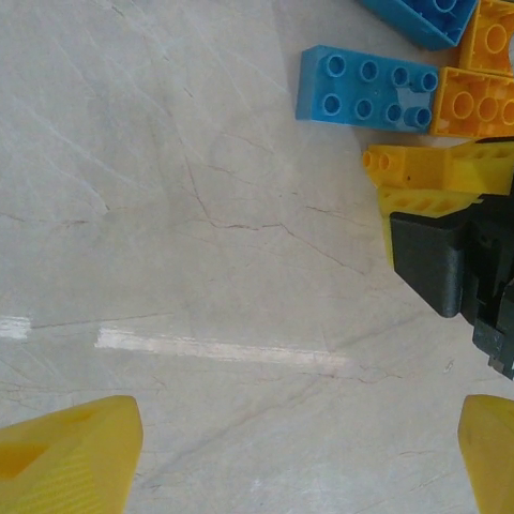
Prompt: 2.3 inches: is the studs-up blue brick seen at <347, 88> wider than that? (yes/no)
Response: no

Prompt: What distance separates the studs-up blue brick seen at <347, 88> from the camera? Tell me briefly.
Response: 7.4 inches.

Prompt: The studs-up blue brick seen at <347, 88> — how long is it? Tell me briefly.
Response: 2.6 inches or so.

